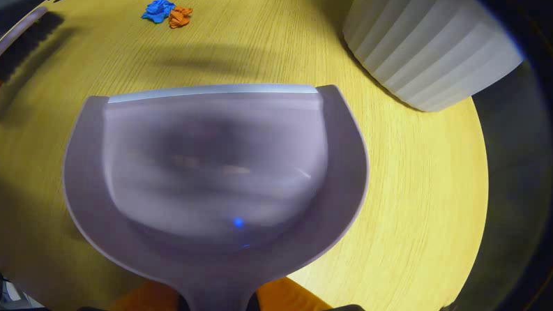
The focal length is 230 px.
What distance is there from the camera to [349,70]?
0.23 metres

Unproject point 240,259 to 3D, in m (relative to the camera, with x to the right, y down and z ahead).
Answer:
(-0.019, 0.073, 0.125)

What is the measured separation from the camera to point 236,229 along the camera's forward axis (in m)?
0.14

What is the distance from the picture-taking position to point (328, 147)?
172 mm

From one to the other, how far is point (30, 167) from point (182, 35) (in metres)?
0.24

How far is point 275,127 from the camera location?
0.17m

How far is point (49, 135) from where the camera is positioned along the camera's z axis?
13.6 centimetres

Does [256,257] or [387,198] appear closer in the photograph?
[256,257]

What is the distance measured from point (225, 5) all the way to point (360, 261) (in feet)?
1.20

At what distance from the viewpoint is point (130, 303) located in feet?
0.21

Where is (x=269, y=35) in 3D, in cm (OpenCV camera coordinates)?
(0.1, -15.6, 22.5)

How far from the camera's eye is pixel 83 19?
190mm

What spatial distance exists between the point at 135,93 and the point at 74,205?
0.346ft

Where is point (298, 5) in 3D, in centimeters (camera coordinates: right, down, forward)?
(5.2, -25.3, 26.5)

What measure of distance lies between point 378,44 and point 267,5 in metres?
0.17

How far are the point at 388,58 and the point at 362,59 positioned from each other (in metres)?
0.04

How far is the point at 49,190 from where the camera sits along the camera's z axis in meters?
0.12

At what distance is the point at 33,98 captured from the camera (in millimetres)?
138

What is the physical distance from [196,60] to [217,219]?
17.2 centimetres

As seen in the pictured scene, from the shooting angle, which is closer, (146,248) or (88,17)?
(146,248)

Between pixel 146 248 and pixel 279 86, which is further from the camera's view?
pixel 279 86
